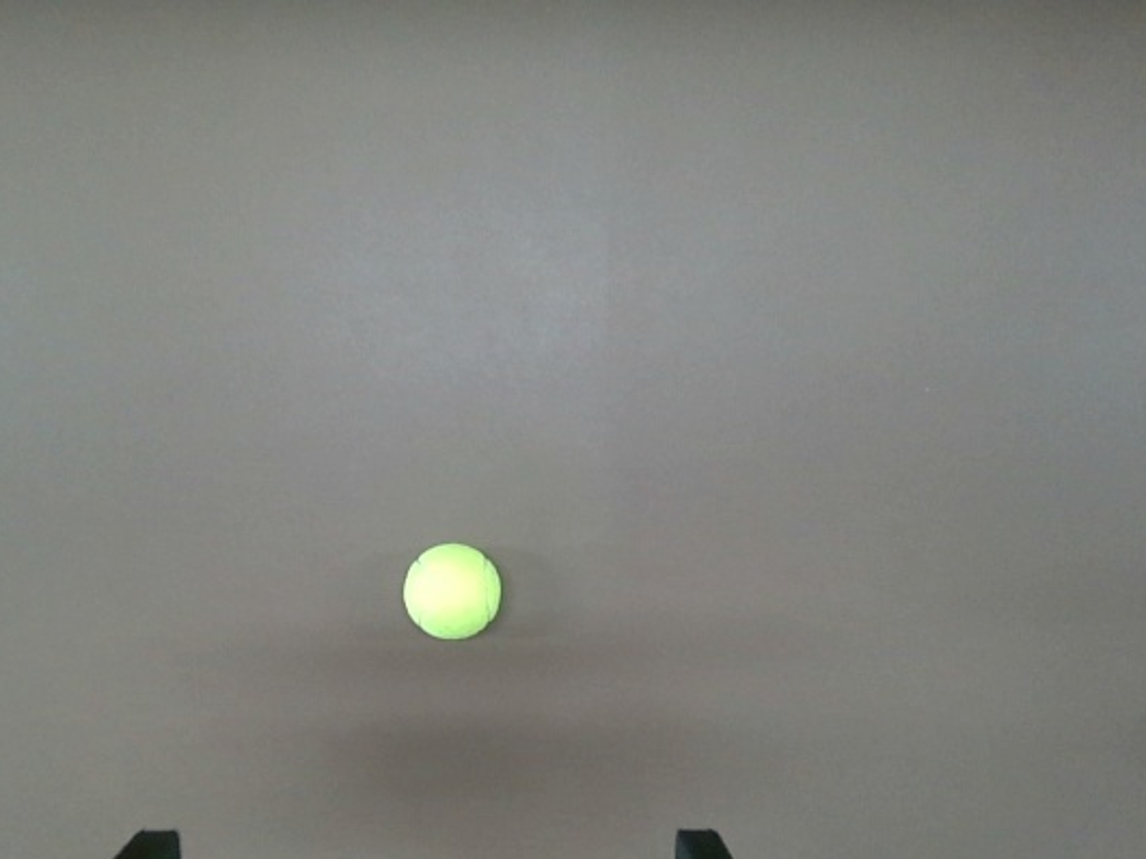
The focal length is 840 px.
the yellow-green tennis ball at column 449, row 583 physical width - 2.5 in
